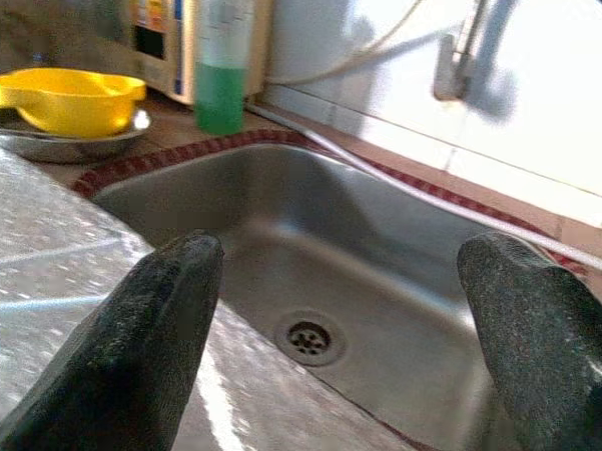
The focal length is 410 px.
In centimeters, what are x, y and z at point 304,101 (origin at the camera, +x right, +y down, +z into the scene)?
(0.4, -18.9, 61.4)

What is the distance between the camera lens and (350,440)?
6.54 inches

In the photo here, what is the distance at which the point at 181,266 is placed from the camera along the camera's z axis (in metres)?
0.077

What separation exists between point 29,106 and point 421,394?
460 mm

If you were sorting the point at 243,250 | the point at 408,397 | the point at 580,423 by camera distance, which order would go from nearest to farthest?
the point at 580,423
the point at 408,397
the point at 243,250

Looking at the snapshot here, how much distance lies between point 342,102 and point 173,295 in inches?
21.64

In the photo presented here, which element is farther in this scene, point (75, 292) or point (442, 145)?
point (442, 145)

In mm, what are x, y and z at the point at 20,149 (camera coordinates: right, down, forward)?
(-236, -64, 341)

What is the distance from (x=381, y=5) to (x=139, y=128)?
0.334 metres

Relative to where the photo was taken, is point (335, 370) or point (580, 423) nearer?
point (580, 423)

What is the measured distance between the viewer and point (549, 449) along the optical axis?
67mm

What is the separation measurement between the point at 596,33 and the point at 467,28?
12.3 centimetres

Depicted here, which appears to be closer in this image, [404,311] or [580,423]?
[580,423]

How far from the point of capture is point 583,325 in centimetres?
6.3

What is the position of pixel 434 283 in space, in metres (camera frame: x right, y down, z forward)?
(0.164, 0.072, 0.497)

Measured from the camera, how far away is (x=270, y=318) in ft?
1.574

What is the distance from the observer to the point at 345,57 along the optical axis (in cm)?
55.6

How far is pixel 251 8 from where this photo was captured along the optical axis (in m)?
0.444

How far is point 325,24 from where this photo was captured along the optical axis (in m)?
0.556

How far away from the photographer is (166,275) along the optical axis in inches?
2.86

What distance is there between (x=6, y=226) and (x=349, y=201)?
36.9cm

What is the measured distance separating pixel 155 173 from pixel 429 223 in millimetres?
309

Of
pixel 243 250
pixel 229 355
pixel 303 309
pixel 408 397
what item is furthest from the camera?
pixel 243 250
